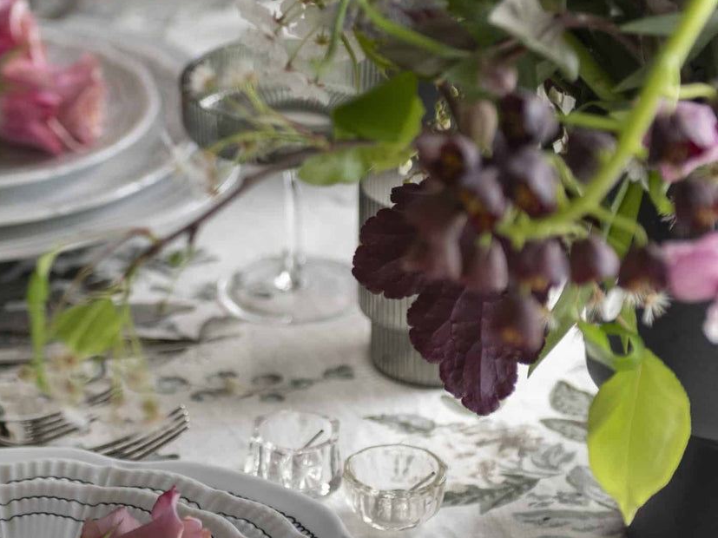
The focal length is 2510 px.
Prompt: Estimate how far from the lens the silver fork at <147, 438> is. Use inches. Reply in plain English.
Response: 42.5 inches, roughly.

